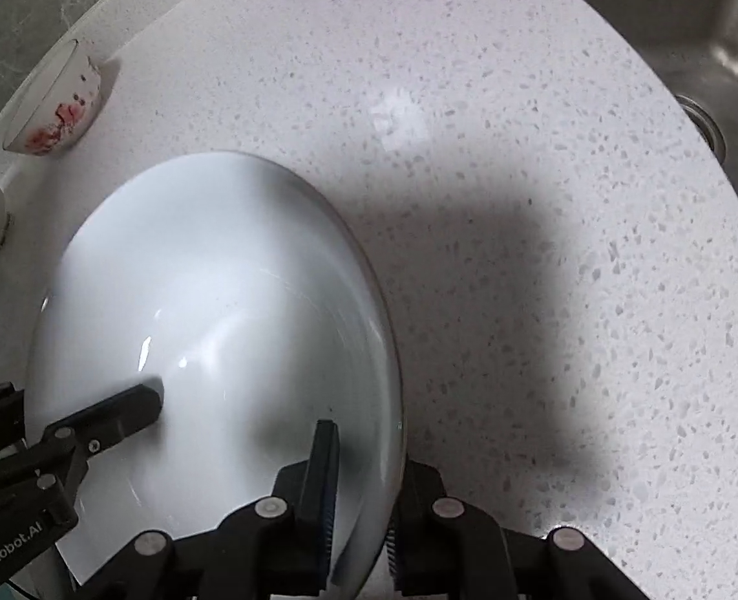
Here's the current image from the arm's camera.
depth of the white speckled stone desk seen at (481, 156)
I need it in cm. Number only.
14.9
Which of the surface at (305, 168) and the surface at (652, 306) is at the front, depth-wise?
surface at (652, 306)
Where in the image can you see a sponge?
No sponge in view
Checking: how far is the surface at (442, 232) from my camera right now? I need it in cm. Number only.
14.7
